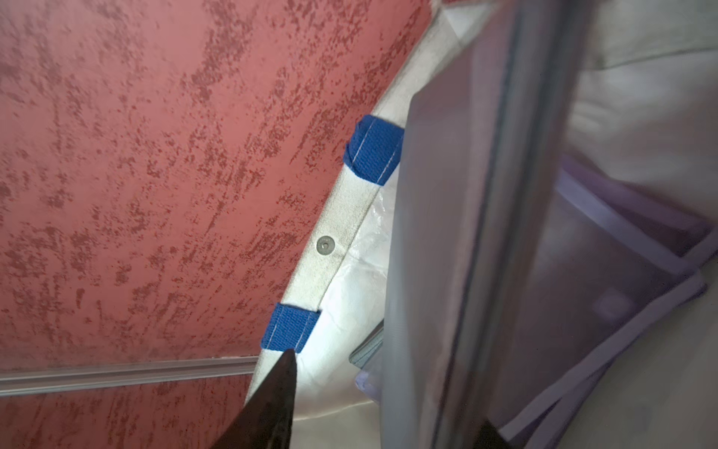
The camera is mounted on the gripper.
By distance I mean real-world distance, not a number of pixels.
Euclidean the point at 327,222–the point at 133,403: 744 mm
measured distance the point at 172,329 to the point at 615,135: 651 mm
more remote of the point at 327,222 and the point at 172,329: The point at 172,329
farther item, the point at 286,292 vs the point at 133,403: The point at 133,403
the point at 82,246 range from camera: 271 mm
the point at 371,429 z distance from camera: 235 mm
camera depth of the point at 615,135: 128 mm
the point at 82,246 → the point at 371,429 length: 350 mm
